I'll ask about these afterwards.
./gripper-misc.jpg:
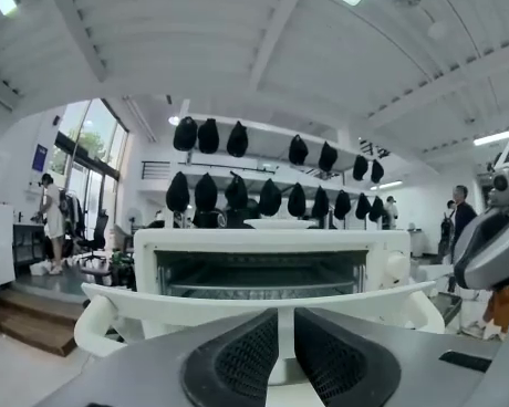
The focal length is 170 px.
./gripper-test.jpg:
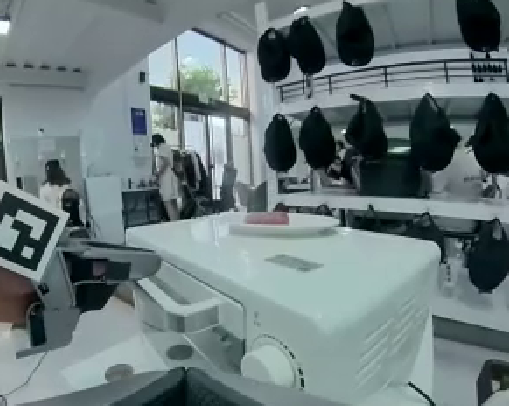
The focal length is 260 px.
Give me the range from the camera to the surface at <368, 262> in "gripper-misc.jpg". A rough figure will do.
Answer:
About 0.2 meters.
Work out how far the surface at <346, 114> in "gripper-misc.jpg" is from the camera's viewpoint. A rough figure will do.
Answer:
About 2.2 meters.
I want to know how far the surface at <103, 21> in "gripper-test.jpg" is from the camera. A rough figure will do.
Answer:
About 2.2 meters.
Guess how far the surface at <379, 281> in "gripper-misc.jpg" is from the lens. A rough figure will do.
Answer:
About 0.2 meters.
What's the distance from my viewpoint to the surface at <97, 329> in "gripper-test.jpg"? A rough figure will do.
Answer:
About 1.7 meters.
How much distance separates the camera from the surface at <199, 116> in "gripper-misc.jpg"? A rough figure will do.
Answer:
About 1.2 meters.
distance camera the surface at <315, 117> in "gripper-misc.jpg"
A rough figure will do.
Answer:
About 2.2 meters.
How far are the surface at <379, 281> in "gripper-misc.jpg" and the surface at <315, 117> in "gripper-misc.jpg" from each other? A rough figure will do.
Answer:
About 2.5 meters.
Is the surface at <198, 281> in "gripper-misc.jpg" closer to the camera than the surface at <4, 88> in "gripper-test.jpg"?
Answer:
Yes.
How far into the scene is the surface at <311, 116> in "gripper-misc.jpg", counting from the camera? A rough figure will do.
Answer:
About 2.2 meters.
